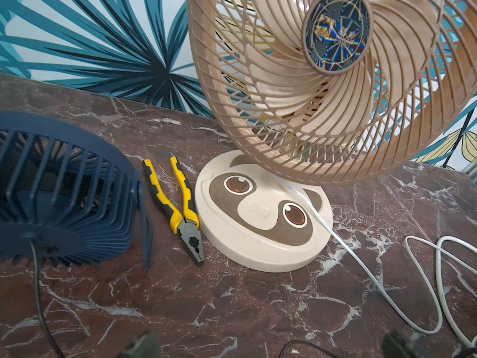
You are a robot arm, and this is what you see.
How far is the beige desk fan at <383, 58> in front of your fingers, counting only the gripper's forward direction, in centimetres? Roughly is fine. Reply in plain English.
The remaining forward travel before the fingers are even with the beige desk fan at <383, 58> is 16 centimetres.

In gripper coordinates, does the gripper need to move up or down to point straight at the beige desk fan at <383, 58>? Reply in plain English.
For pointing at the beige desk fan at <383, 58>, the required vertical shift in the end effector's frame is up.

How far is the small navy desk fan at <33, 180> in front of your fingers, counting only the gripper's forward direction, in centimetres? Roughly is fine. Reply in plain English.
The remaining forward travel before the fingers are even with the small navy desk fan at <33, 180> is 8 centimetres.

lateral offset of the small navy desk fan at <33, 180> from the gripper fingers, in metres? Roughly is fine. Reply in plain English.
For the fingers to line up with the small navy desk fan at <33, 180>, the hand should shift 0.16 metres left.

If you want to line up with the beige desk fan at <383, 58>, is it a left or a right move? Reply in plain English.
Measured against the claw, the beige desk fan at <383, 58> lies right.

